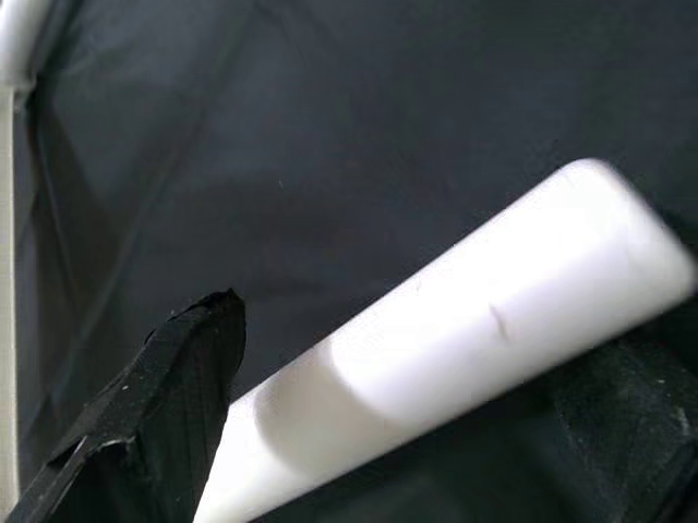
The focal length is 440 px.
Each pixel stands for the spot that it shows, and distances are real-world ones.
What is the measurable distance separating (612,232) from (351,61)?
10.4 cm

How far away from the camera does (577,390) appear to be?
0.271 ft

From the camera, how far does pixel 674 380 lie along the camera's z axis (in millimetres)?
64

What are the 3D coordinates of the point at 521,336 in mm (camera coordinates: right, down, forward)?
(28, 13, 73)

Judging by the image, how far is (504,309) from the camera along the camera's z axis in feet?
0.239

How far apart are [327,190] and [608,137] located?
0.080m

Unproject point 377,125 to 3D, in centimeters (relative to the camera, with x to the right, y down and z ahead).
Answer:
(0.8, -4.0, 13.4)

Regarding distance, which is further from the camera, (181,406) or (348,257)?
(348,257)

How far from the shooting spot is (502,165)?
4.25 inches

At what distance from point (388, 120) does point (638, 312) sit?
0.287 feet

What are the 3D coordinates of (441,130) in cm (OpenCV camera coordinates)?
(2.5, -3.5, 12.0)

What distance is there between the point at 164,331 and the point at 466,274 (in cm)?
5.4

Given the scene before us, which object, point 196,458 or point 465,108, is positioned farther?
point 465,108

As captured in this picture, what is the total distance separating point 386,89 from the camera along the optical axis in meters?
0.132

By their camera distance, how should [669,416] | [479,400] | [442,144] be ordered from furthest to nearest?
[442,144]
[479,400]
[669,416]

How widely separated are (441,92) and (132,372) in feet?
0.330

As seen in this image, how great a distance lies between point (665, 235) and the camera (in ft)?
0.211

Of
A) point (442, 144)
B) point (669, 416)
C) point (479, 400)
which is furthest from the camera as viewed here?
point (442, 144)

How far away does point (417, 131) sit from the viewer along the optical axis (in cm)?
12.5

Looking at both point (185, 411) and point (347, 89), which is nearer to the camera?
point (185, 411)

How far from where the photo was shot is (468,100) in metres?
0.114

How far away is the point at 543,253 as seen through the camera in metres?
0.070

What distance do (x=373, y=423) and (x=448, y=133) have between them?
7.6 centimetres
